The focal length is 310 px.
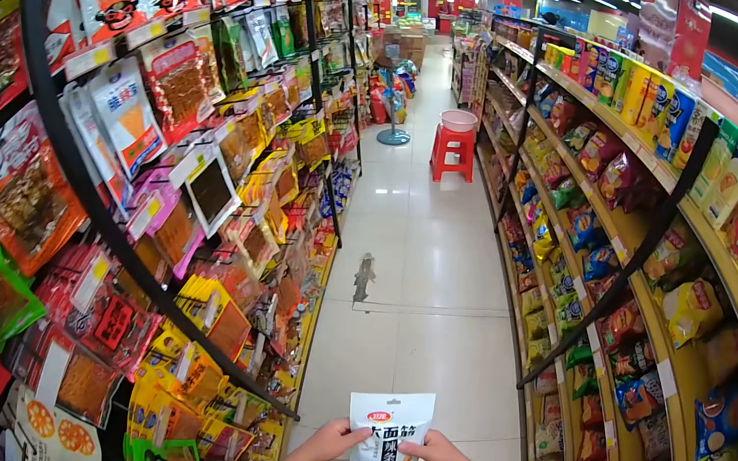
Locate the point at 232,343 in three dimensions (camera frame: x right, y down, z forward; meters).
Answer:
(-0.413, 0.334, 0.804)

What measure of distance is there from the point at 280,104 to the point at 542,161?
4.356 ft

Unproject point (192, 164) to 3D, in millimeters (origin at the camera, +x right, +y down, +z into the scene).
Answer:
(-366, -140, 545)

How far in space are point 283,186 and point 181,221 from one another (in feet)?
2.002

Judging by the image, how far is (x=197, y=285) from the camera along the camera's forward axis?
711 mm

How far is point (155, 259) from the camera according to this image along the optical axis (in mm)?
604

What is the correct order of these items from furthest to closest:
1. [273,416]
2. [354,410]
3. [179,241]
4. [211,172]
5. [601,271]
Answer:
[273,416]
[601,271]
[211,172]
[179,241]
[354,410]

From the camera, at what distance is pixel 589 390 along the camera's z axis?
0.805 m

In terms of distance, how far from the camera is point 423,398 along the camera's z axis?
17.84 inches

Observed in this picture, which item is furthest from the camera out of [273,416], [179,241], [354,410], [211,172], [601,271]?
[273,416]

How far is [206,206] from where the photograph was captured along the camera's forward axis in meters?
0.764

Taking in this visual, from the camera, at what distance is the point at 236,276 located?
0.865 metres

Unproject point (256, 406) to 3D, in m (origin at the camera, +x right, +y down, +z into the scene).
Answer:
(-0.414, 0.627, 0.906)

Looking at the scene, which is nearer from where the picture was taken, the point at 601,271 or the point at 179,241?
the point at 179,241

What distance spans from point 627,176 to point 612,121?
0.189 meters

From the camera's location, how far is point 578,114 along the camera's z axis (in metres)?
1.042

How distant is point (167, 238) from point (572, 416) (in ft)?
4.734

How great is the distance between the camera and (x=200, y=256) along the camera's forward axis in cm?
86.5

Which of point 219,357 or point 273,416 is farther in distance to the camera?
point 273,416

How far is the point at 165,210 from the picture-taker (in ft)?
2.016

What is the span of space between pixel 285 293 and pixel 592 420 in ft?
4.412

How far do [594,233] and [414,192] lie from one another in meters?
1.798
